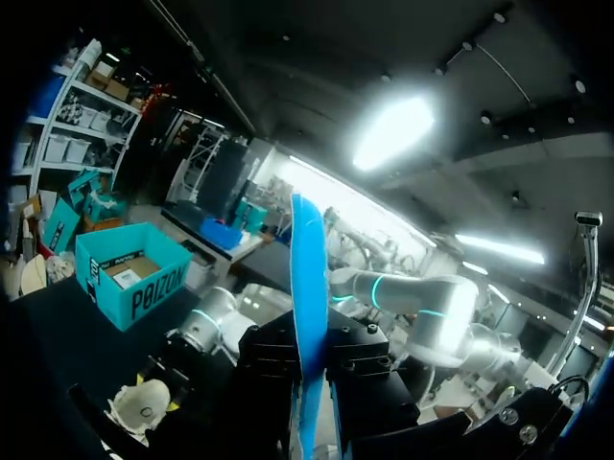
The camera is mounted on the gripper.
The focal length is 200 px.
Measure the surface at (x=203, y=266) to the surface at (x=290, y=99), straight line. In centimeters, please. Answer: 380.7
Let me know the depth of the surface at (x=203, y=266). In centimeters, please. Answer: 169.6
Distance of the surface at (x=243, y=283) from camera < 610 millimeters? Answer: no
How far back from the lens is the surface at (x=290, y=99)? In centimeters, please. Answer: 362.1
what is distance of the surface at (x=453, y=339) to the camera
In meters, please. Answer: 0.267
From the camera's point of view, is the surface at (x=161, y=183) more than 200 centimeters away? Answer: yes
